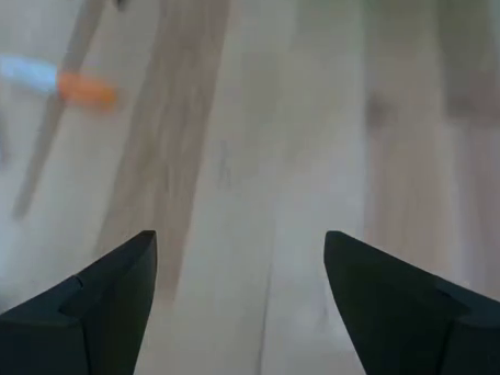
Q: need to line up on the orange-capped marker near (x=58, y=81), how much each way
Use millimeters. Number only. Count left and down as positive.
A: (103, -36)
Q: What's the distance to the orange-capped marker near (x=58, y=81) from the camera position? Use millimeters. Number only.
A: 220
